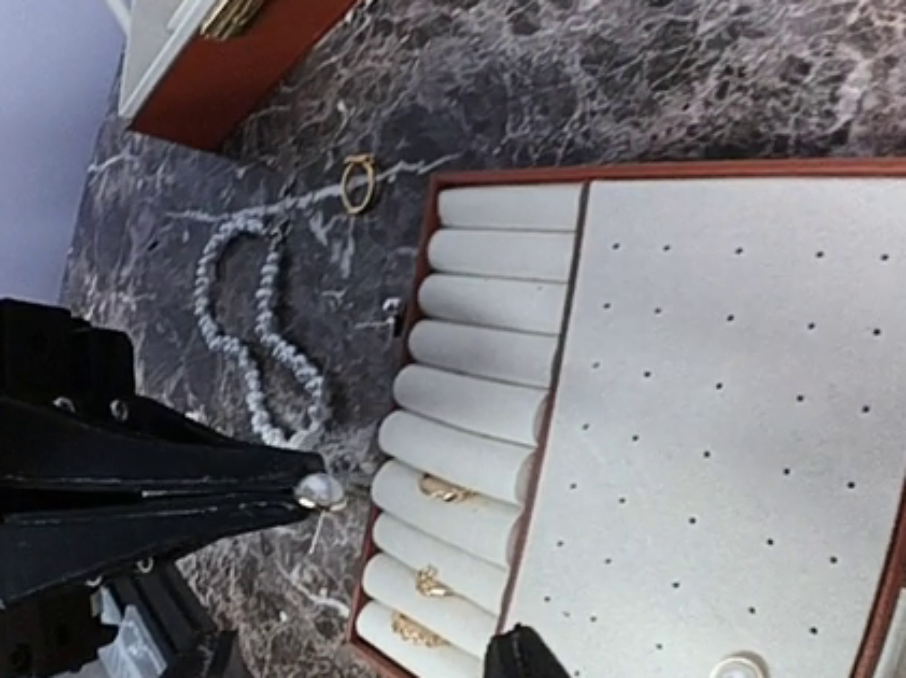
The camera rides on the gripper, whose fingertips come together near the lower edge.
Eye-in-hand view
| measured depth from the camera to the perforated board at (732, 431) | 13.7cm |
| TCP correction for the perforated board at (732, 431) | 7.6cm to the right / 0.2cm up |
